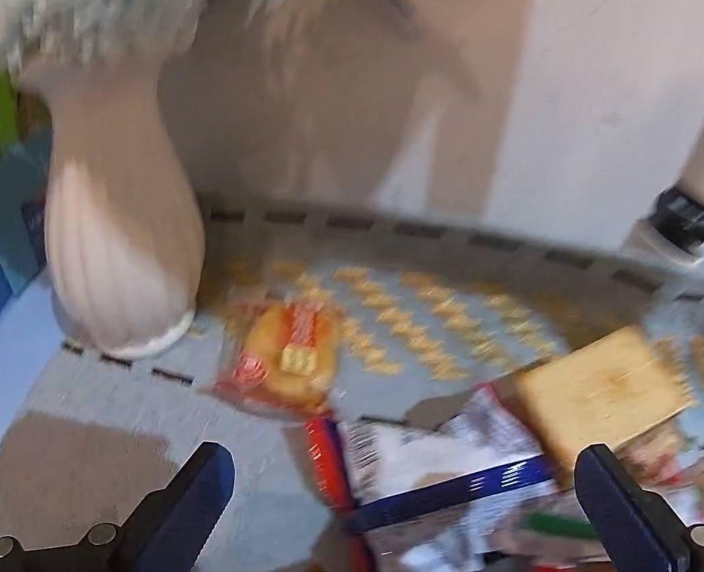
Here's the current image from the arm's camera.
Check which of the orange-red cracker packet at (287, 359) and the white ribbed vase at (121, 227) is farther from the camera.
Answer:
orange-red cracker packet
